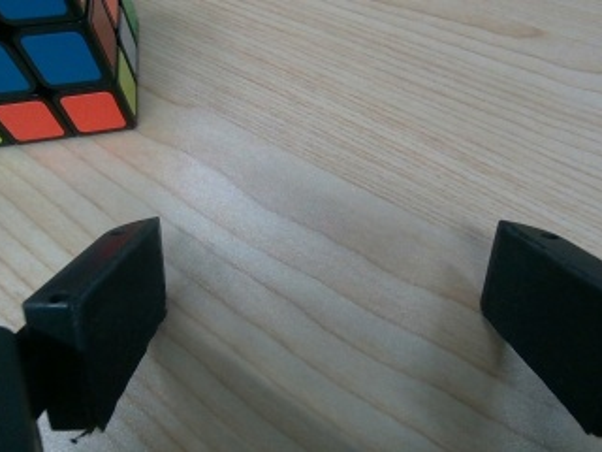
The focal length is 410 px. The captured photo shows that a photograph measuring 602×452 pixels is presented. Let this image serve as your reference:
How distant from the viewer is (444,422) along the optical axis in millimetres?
90

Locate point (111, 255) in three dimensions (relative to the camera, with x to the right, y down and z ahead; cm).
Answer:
(-3.2, 0.5, 6.8)

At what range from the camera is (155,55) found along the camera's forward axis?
0.463 ft

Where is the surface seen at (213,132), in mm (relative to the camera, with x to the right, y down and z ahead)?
(-27, -29, 126)

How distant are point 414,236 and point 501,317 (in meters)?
0.03

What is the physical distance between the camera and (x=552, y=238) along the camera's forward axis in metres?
0.08

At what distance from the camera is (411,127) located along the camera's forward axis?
5.08 inches

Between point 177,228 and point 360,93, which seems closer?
point 177,228

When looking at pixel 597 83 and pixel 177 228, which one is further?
pixel 597 83

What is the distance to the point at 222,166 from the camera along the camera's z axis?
120mm

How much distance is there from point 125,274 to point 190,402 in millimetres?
38

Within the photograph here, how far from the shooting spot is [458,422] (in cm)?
9.0

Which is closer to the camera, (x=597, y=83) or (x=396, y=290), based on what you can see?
(x=396, y=290)

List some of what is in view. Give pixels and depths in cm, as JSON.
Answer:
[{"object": "colour cube", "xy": [6, 76], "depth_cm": 9.9}]

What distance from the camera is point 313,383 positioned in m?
0.09

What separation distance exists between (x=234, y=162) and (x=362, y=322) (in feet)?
0.19

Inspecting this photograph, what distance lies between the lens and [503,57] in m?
0.14
